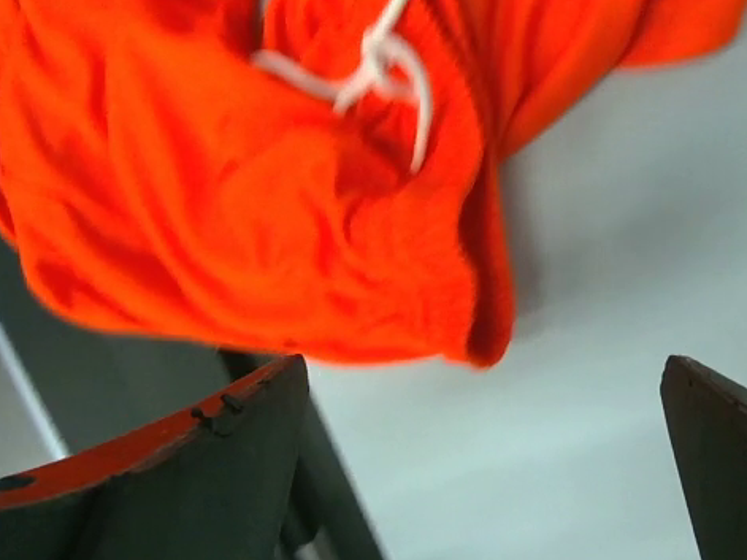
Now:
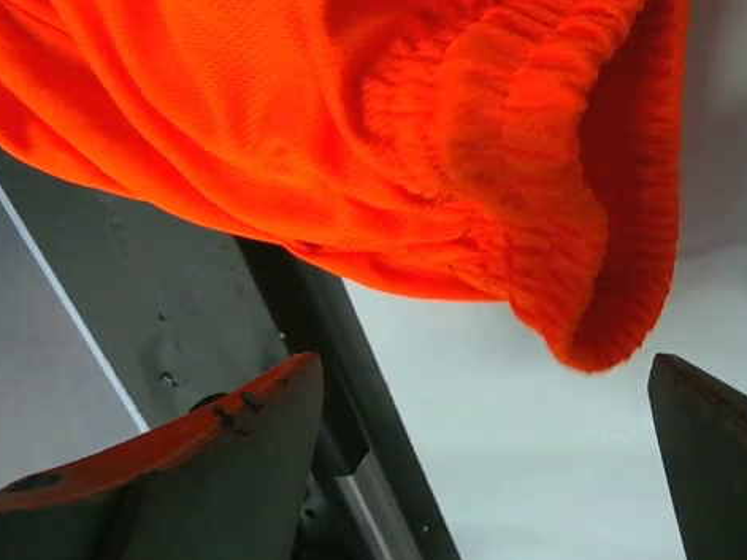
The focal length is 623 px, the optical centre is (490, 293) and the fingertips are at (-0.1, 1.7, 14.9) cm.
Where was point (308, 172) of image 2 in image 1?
[304, 279]
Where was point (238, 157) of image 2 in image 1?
[257, 280]
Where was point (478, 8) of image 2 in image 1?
[401, 185]
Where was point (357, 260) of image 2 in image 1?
[324, 348]
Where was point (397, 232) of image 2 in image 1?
[356, 316]
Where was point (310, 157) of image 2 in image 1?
[309, 268]
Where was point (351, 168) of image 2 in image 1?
[334, 271]
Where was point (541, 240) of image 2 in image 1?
[445, 295]
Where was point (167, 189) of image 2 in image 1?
[183, 319]
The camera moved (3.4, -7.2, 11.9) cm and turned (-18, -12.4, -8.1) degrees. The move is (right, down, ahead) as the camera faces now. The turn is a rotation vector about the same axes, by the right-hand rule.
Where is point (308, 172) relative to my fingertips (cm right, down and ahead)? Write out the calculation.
Same point in image 1: (304, 279)
Lens distortion: small
Without the rotation = (304, 279) rotated by (18, 12.4, 8.1) degrees = (456, 62)
Parallax in x = 456 - 308 = 148 px
Pixels from centre = 456 - 490 = -34 px
Depth = (focal length * move right - pixels from centre * move ahead) / parallax = (623 * 3.4 - (-34) * 11.9) / 148 = (2118.2 - (-404.6)) / 148 = 2522.8 / 148 = 17.0 cm
Right of the camera = (x - centre x) * depth / focal length = (308 - 490) * 17.0 / 623 = -5.0 cm
Down from the camera = (y - centre y) * depth / focal length = (172 - 293) * 17.0 / 623 = -3.3 cm
Offset = (right, down, depth) - fingertips = (-5.0, -3.3, 17.0) - (-0.1, 1.7, 14.9) = (-4.9, -5.0, 2.1) cm
If I closed now, would that point be between the fingertips? no
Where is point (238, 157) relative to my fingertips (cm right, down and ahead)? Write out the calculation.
Same point in image 1: (257, 280)
Lens distortion: small
Without the rotation = (257, 280) rotated by (18, 12.4, 8.1) degrees = (410, 58)
Parallax in x = 410 - 238 = 172 px
Pixels from centre = 410 - 490 = -80 px
Depth = (focal length * move right - pixels from centre * move ahead) / parallax = (623 * 3.4 - (-80) * 11.9) / 172 = (2118.2 - (-952)) / 172 = 3070.2 / 172 = 17.8 cm
Right of the camera = (x - centre x) * depth / focal length = (238 - 490) * 17.8 / 623 = -7.2 cm
Down from the camera = (y - centre y) * depth / focal length = (157 - 293) * 17.8 / 623 = -3.9 cm
Offset = (right, down, depth) - fingertips = (-7.2, -3.9, 17.8) - (-0.1, 1.7, 14.9) = (-7.1, -5.6, 2.9) cm
If I closed now, would that point be between the fingertips? no
